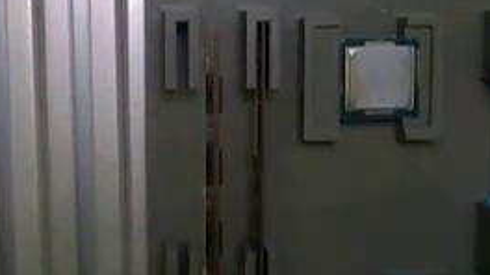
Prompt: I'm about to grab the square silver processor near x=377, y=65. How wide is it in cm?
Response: Around 3.3 cm, I'd say.

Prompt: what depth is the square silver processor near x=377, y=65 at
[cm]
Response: That's 33.4 cm.

